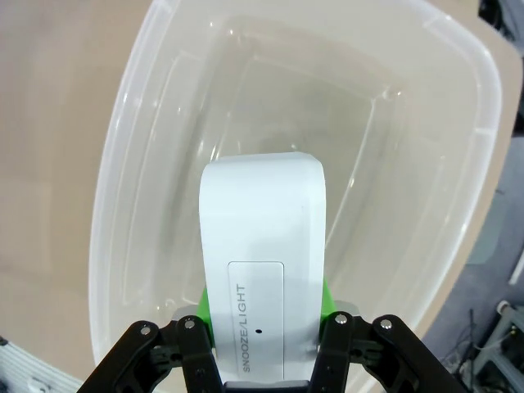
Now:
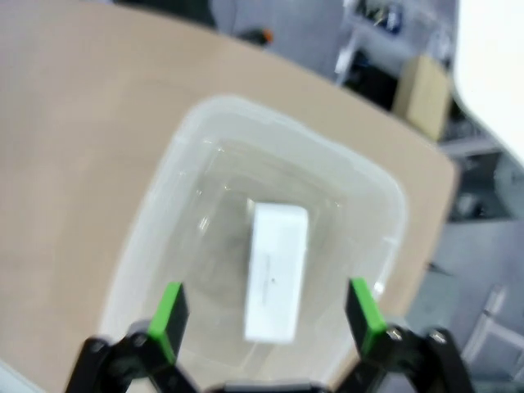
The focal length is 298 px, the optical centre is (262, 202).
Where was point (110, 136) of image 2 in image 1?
[86, 50]
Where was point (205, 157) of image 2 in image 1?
[210, 48]
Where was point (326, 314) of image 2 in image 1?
[396, 245]
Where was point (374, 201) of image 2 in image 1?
[455, 78]
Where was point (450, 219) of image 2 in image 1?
hidden
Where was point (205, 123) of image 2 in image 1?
out of view
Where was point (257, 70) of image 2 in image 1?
out of view
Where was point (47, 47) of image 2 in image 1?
out of view
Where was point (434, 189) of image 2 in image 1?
[504, 81]
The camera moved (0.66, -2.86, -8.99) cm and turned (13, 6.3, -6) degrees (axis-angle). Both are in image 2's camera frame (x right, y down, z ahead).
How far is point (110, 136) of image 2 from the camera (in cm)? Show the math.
Match in image 1: (86, 50)
Lens distortion: too large to triangulate
Estimated depth ≈ 31.3 cm
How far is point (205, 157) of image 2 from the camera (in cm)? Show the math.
Match in image 1: (210, 48)
Lens distortion: too large to triangulate
Estimated depth ≈ 32.4 cm
